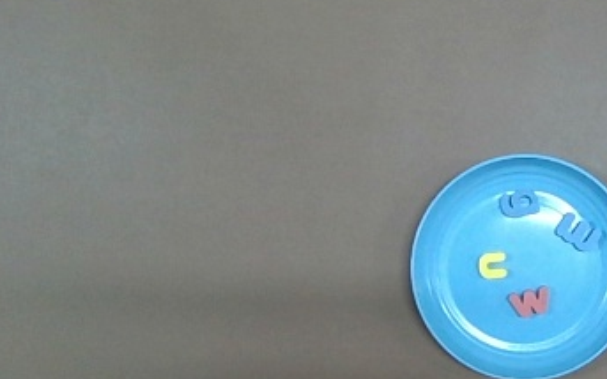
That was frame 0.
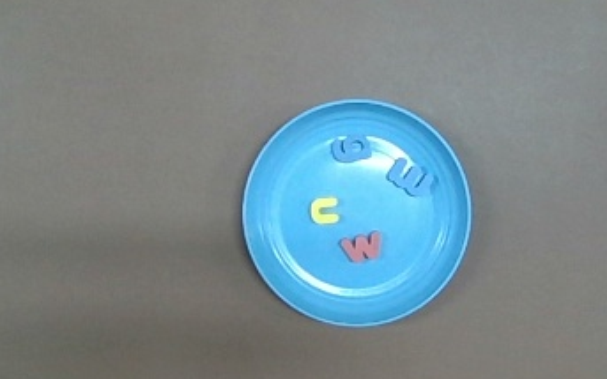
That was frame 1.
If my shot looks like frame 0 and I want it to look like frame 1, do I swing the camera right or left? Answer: Right.
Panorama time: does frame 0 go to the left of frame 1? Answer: Yes.
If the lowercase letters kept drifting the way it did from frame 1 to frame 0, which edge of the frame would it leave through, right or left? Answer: Right.
